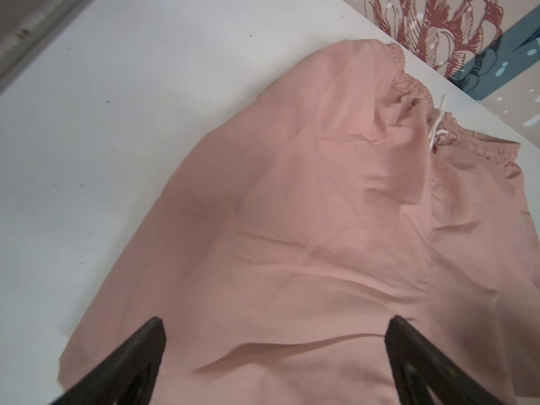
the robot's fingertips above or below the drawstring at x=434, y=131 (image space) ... below
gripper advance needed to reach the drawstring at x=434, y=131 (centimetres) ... 28.6
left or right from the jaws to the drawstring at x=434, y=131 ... right
